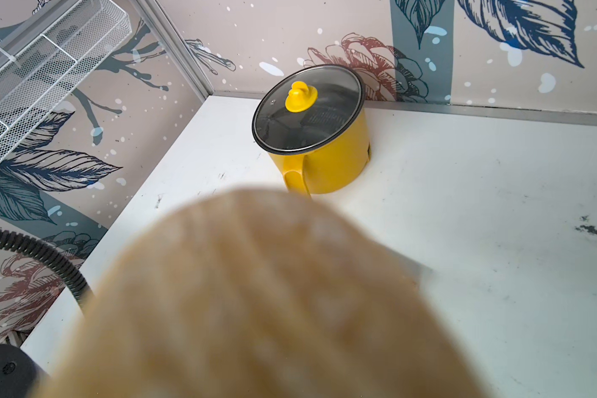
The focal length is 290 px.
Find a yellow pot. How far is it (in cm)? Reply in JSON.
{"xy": [309, 126], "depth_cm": 39.6}
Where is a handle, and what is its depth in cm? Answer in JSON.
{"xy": [292, 163], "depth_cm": 38.4}
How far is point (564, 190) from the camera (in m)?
0.338
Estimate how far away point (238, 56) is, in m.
0.702
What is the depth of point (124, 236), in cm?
65.2
